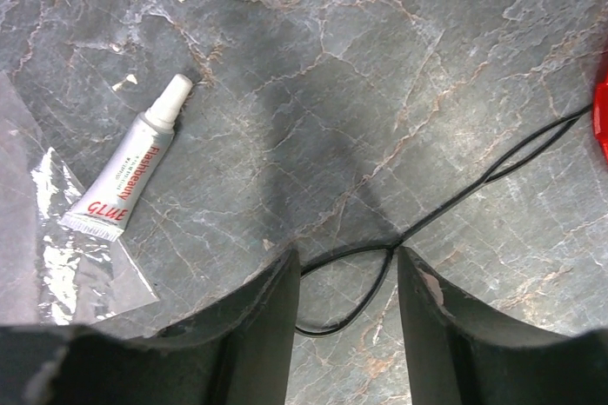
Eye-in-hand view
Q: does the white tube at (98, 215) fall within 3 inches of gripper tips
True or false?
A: False
